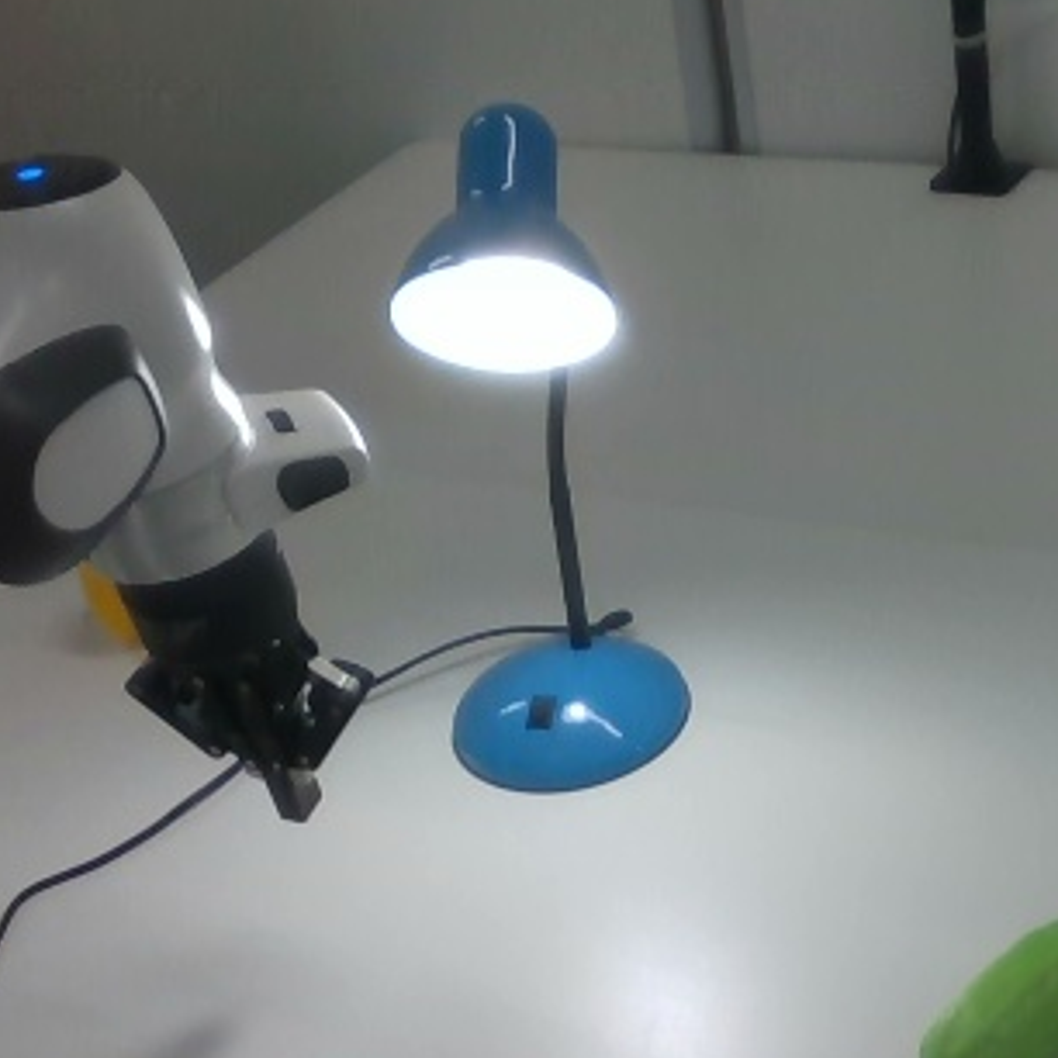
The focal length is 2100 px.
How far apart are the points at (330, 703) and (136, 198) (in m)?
0.254
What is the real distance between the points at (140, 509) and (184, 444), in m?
0.034
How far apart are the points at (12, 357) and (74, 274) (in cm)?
4.5
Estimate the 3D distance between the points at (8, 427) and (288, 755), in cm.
28.3
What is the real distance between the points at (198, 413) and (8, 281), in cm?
10.7
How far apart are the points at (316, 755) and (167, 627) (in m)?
0.107
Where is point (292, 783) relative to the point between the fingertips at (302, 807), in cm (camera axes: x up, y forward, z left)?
1.4, -2.3, 0.0
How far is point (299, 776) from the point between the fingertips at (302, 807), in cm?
3.5
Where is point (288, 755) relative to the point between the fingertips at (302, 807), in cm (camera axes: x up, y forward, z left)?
2.9, -4.2, -0.2
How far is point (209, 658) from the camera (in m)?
0.951
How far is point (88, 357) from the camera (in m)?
0.814
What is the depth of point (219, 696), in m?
0.999
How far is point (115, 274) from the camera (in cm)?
83.3
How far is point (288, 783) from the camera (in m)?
1.038
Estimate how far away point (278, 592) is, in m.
0.961
